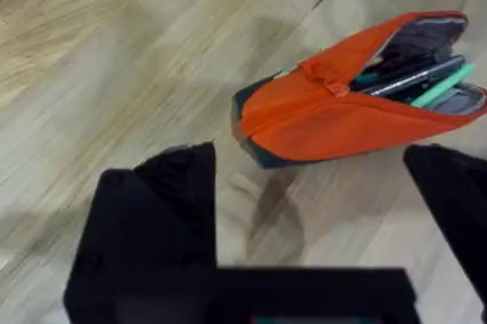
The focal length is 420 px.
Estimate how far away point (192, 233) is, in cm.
11.7
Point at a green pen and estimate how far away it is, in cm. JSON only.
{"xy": [454, 79], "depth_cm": 39.6}
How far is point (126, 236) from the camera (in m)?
0.114
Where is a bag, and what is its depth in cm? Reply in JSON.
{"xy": [309, 122], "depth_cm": 32.0}
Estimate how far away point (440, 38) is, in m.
0.381
